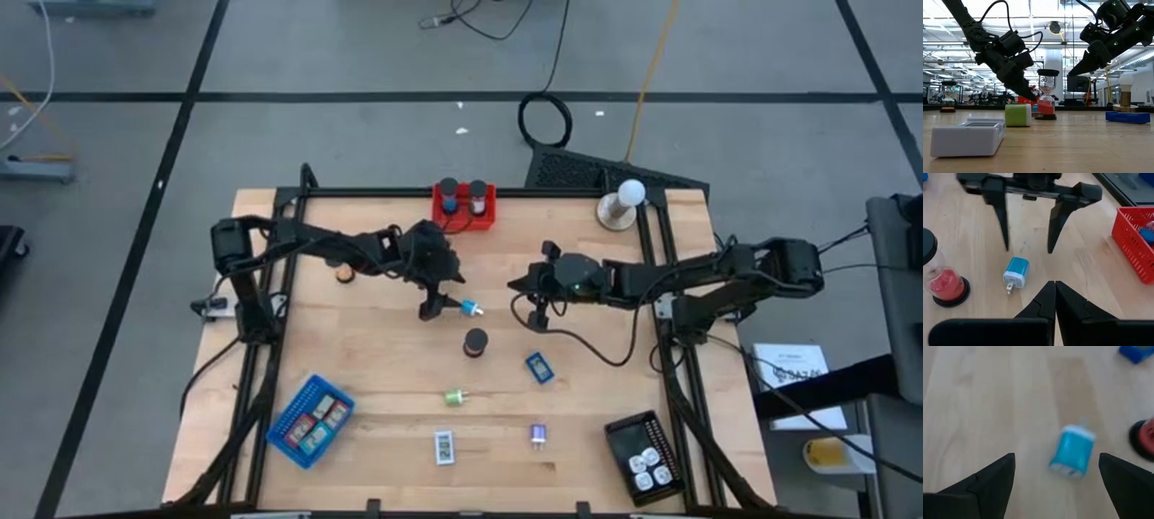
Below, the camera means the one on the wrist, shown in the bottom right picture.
How far is the teal-blue plug adapter located at 1073,451 from where the fingertips are? (in mm) No need to be exact. Leave out the unit.
19

